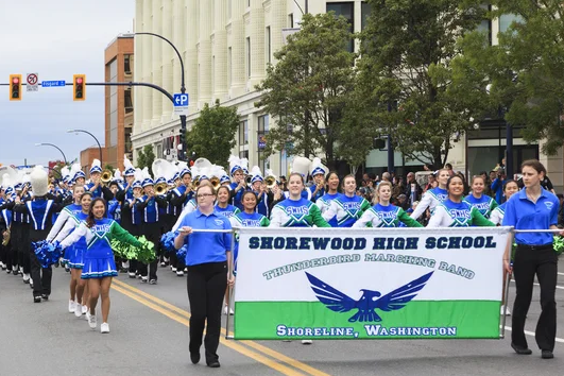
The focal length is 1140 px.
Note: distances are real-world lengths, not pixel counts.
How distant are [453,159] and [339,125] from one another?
10.5 meters

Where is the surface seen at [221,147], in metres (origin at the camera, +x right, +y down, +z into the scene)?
(-3.06, -2.07, 57.86)

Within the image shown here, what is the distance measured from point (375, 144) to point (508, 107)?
1000 centimetres

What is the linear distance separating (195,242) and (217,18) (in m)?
60.8

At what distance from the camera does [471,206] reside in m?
12.7

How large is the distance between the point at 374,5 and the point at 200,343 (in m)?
22.6

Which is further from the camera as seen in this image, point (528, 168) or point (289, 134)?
point (289, 134)

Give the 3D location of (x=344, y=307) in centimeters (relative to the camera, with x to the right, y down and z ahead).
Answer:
(58, 110, 1049)

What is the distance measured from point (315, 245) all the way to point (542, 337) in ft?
7.43

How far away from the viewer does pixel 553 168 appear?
41.2 metres

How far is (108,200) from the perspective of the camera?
898 inches

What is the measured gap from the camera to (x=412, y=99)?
32.5 m

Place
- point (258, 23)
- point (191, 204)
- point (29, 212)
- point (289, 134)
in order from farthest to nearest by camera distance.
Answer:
point (258, 23), point (289, 134), point (29, 212), point (191, 204)

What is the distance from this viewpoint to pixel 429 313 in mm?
10579

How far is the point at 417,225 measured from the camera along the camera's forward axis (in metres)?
12.7

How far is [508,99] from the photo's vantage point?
29268 millimetres

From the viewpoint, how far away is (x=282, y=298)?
10.5m

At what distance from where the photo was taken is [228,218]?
1170 centimetres

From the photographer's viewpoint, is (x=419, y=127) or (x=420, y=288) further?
(x=419, y=127)

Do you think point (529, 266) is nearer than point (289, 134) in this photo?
Yes

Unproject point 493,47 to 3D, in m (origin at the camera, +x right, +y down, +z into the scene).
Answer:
(5.19, -3.45, 28.09)

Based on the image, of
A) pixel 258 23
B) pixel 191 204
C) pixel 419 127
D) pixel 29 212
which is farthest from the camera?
pixel 258 23

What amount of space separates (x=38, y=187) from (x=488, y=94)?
48.3ft
